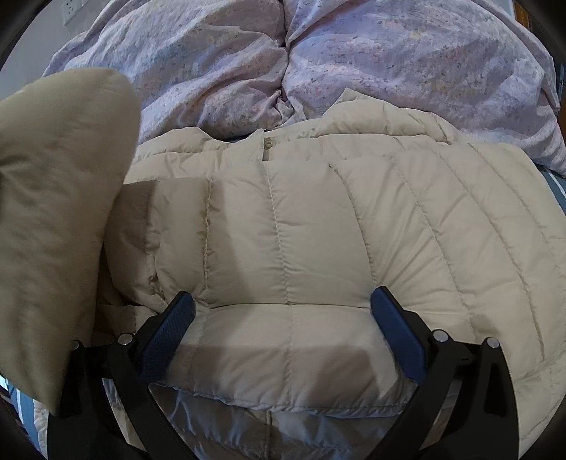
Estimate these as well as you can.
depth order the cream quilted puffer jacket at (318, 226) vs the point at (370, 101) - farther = The point at (370, 101).
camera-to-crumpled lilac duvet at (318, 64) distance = 0.198 m.
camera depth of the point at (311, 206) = 0.126 m.
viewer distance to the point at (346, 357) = 0.078 m.
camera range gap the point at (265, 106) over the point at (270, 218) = 0.106 m.
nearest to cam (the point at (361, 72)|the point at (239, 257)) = The point at (239, 257).
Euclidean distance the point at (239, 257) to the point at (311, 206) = 0.050 m.
